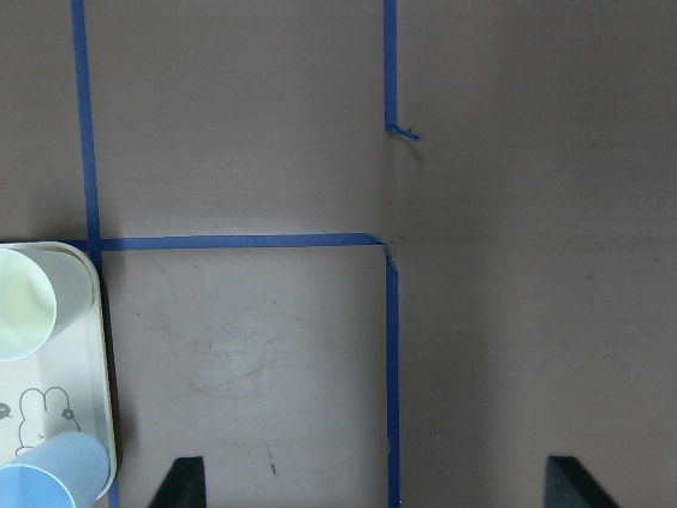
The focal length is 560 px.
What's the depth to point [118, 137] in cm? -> ~44.2 cm
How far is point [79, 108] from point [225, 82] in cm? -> ~11.7 cm
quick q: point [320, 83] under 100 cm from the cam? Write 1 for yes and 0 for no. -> 1
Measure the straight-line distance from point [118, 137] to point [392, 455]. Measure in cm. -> ~34.4 cm
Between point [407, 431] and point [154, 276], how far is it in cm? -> ~24.6 cm
